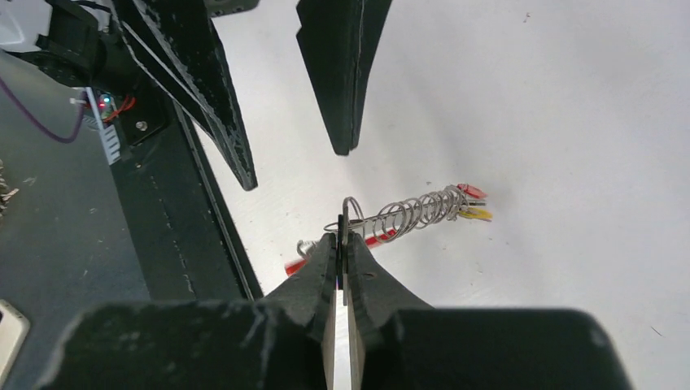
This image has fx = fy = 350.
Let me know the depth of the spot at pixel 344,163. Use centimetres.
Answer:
41 cm
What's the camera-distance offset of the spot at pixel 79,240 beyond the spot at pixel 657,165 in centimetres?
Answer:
18 cm
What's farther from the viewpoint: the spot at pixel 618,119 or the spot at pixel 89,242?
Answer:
the spot at pixel 89,242
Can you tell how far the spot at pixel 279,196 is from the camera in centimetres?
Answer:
43 cm
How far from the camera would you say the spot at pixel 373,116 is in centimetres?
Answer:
41 cm
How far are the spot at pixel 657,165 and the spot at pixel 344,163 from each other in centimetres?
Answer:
31 cm
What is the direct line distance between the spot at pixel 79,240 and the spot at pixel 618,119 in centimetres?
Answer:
70 cm
